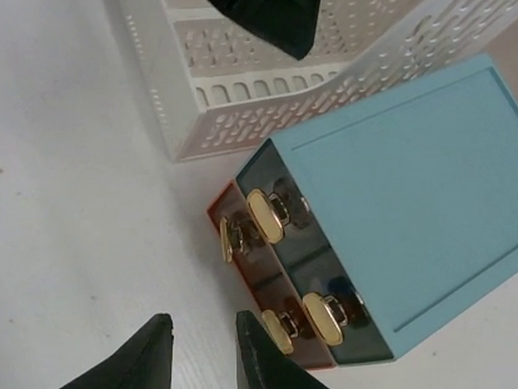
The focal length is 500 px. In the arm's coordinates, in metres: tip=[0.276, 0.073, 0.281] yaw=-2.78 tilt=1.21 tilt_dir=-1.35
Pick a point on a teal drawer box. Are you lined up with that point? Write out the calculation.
Teal drawer box: pixel (378, 214)
Where the gripper would land, going straight down: (99, 383)
Gap right in the picture ≈ 0.156 m
Gap up in the picture ≈ 0.101 m
Picture right, in the arm's axes = (cos(yaw), sin(yaw)) = (cos(-2.78), sin(-2.78)) = (-0.935, -0.354)
Picture up, in the arm's axes = (-sin(yaw), cos(yaw)) = (0.354, -0.935)
Move = gap right × picture right + gap up × picture up = 0.156 × (-0.935, -0.354) + 0.101 × (0.354, -0.935) = (-0.110, -0.150) m
Goal = tip + move = (0.276, 0.073) + (-0.110, -0.150) = (0.166, -0.077) m
Length of the move = √((-0.110)² + (-0.150)²) = 0.186 m
Lined up (within 0.02 m)? 0.186 ≥ 0.02, so no
